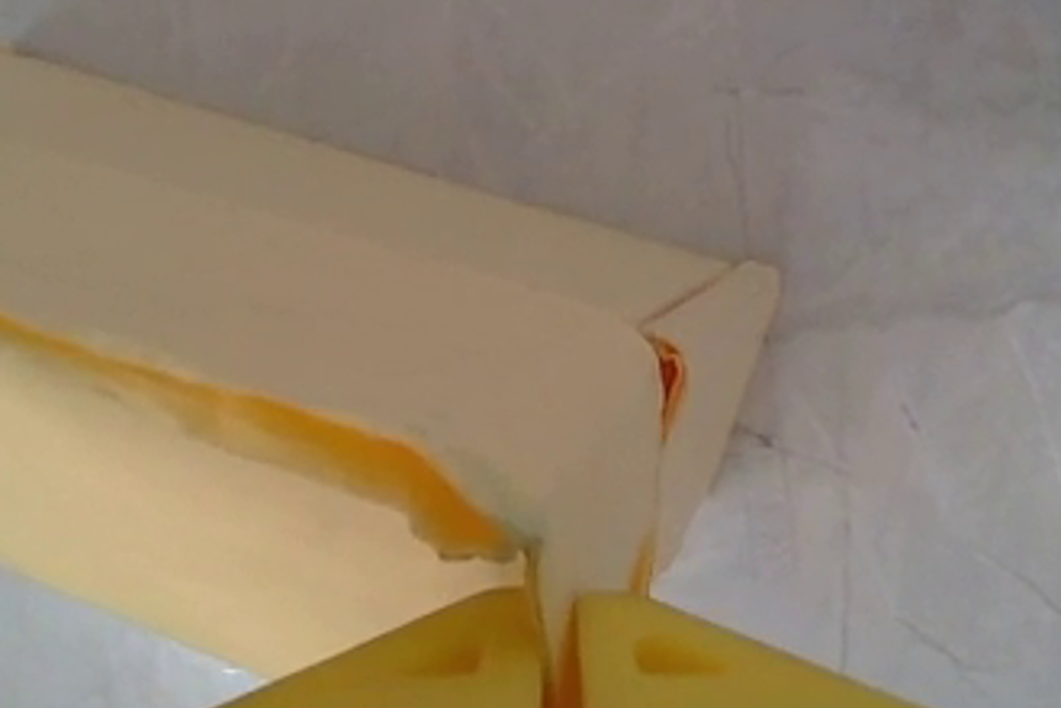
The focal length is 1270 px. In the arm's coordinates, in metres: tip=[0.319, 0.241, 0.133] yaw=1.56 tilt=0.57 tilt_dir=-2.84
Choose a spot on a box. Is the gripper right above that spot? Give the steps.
Box: at (172, 339)
Spot straight below the gripper: (693, 456)
Error right in the picture ≈ -0.035 m
Error up in the picture ≈ 0.023 m
Picture right, in the arm's axes = (cos(yaw), sin(yaw)) = (cos(1.56), sin(1.56)) = (0.011, 1.000)
Picture up, in the arm's axes = (-sin(yaw), cos(yaw)) = (-1.000, 0.011)
Move = error right × picture right + error up × picture up = -0.035 × (0.011, 1.000) + 0.023 × (-1.000, 0.011) = (-0.023, -0.035) m
Goal = tip + move = (0.319, 0.241) + (-0.023, -0.035) = (0.296, 0.206) m
Distance to move = √((-0.023)² + (-0.035)²) = 0.042 m
Lined up (within 0.02 m)? 0.042 ≥ 0.02, so no
